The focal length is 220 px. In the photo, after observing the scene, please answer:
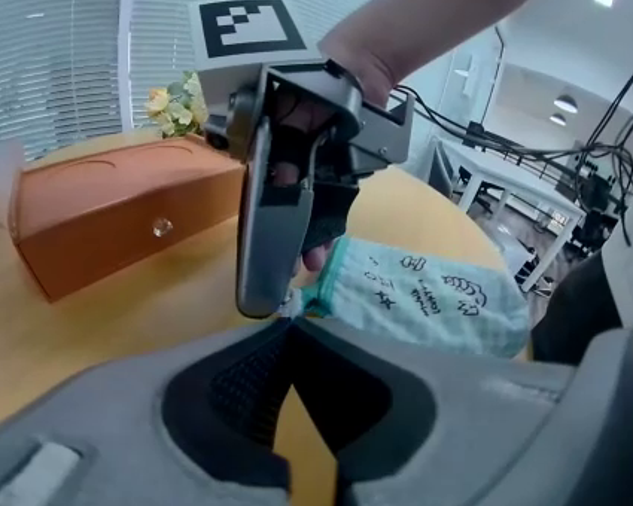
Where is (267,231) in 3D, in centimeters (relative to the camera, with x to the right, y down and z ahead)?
(-2.3, -1.0, 10.4)

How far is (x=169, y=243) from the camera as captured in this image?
0.679 ft

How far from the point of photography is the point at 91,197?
0.136m

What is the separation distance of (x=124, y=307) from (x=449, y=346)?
0.255 meters

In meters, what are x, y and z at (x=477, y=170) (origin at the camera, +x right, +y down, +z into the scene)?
(0.972, -0.451, 1.144)

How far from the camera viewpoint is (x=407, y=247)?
0.315 metres

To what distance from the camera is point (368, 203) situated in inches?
16.02

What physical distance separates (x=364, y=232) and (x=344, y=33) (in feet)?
0.810

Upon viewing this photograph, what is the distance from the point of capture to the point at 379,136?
0.131 m

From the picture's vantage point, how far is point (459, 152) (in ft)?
4.442

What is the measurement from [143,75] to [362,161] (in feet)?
2.659

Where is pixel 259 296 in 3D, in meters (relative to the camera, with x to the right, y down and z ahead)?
(-0.029, 0.024, 0.117)

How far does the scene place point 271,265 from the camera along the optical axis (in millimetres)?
111

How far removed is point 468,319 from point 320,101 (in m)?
0.196

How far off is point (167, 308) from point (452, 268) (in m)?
0.270

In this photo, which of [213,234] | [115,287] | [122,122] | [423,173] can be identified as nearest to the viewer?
[115,287]

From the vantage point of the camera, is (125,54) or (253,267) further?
(125,54)

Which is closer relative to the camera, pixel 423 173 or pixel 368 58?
pixel 368 58

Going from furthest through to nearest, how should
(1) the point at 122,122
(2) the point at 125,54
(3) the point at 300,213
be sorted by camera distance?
1. (1) the point at 122,122
2. (2) the point at 125,54
3. (3) the point at 300,213

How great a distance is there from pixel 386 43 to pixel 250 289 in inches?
7.15

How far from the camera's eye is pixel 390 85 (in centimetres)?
13.5

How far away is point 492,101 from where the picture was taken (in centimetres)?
253.8

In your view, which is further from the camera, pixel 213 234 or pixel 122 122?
pixel 122 122
